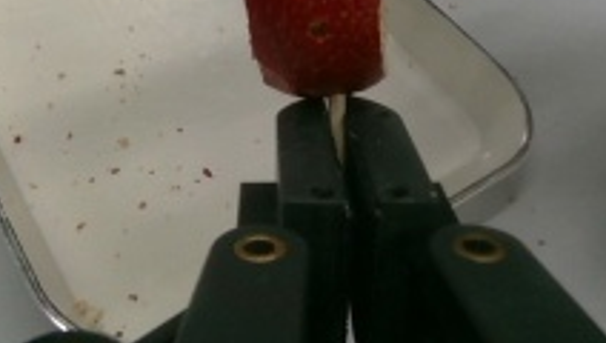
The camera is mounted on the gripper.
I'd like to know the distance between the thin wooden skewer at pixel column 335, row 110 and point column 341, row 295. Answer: Around 3.0cm, point to point.
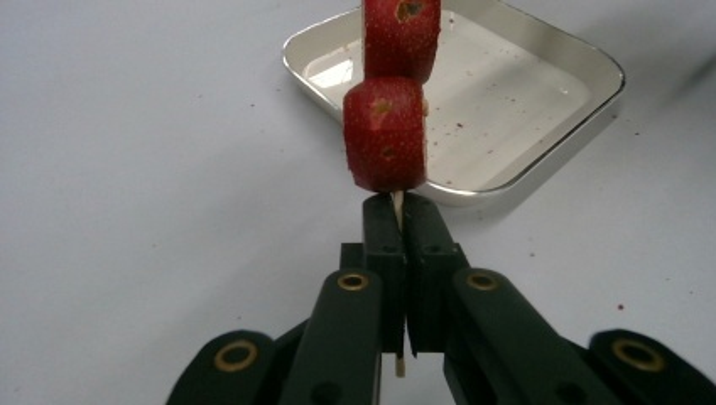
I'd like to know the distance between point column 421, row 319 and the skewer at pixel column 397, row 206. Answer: Around 3.0cm, point to point.
